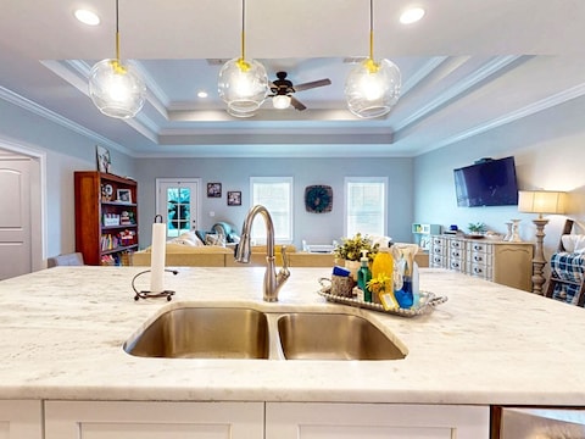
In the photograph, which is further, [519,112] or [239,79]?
[519,112]

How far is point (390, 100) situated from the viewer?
6.54 ft

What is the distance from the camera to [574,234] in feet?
12.7

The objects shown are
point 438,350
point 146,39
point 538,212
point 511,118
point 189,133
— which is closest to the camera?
point 438,350

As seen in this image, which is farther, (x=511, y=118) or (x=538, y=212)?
(x=511, y=118)

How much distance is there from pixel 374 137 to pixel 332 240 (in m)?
2.33

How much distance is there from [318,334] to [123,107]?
65.2 inches

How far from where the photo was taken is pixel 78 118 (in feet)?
13.2

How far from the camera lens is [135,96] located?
1.83 metres

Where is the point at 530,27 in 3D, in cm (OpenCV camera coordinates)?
(160, -131, 246)

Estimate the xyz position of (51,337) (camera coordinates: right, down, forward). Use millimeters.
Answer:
(-661, 323, 829)

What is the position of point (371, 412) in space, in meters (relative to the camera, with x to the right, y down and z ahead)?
(0.16, 0.40, 0.70)

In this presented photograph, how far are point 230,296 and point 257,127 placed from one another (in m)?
4.95

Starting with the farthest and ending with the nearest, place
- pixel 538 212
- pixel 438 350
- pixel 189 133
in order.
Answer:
pixel 189 133, pixel 538 212, pixel 438 350

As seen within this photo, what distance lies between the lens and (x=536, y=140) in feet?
14.2

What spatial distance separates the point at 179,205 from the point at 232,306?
6.10 metres

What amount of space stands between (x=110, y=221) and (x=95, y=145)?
1.24 meters

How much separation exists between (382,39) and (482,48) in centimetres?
81

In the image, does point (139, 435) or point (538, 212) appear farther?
point (538, 212)

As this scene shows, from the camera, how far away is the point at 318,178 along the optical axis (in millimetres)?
7256

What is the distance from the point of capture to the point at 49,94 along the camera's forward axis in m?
3.17

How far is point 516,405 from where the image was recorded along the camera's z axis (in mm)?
718

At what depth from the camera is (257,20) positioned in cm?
212
